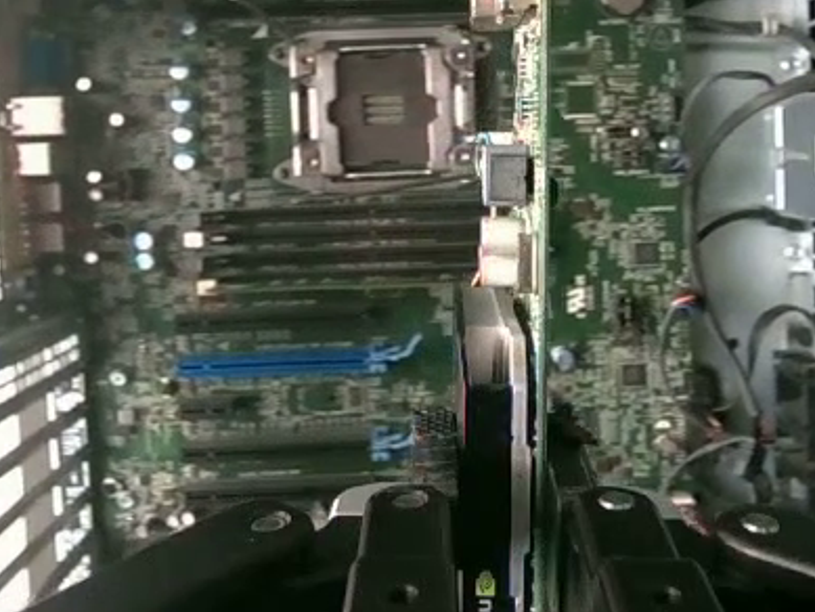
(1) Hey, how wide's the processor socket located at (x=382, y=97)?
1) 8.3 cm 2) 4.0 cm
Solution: 1
